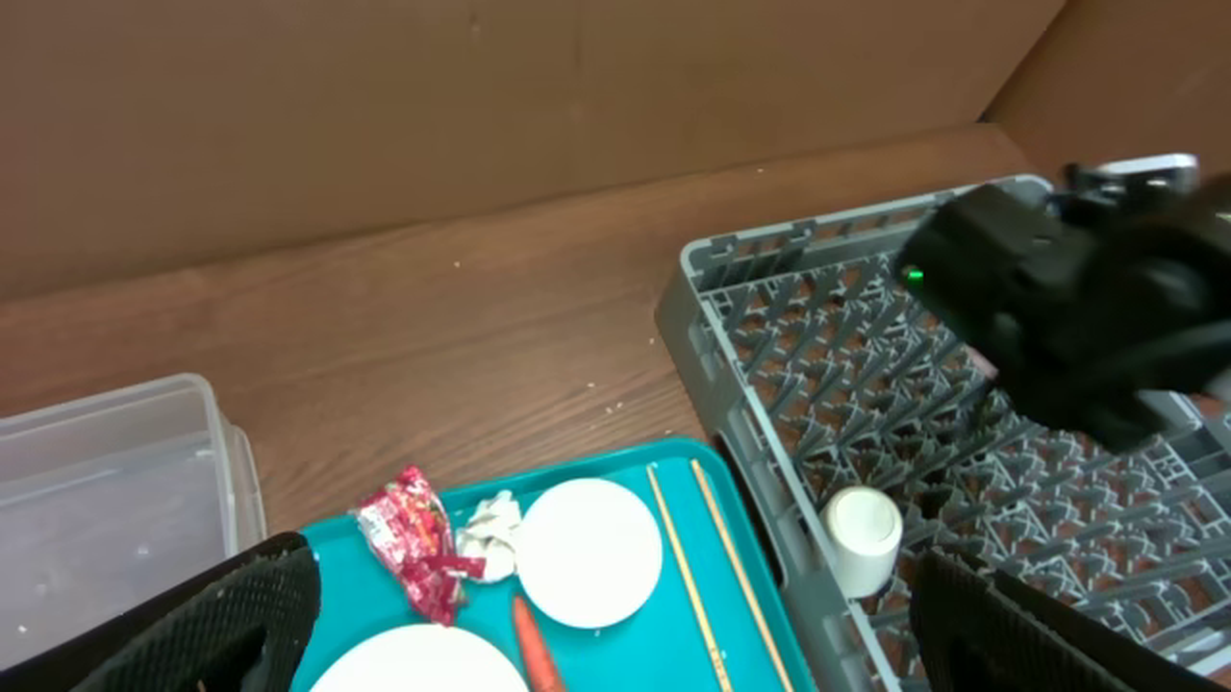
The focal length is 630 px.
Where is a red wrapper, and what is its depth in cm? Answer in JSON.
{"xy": [404, 519], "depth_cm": 52.7}
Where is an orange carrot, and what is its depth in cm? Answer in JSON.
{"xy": [535, 656], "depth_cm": 49.7}
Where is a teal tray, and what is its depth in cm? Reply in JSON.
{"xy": [643, 654], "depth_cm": 52.0}
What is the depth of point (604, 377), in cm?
65.3
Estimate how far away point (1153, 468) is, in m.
0.664
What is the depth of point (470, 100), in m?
0.612
